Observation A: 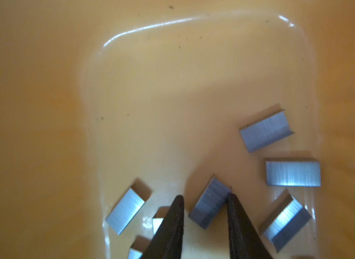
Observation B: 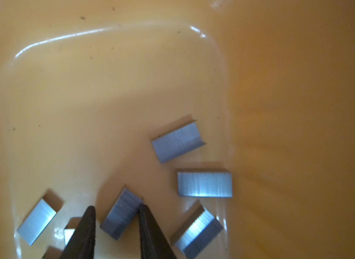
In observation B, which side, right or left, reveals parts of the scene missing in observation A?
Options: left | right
right

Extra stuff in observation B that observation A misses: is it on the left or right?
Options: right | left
right

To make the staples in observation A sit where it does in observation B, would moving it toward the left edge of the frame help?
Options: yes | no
yes

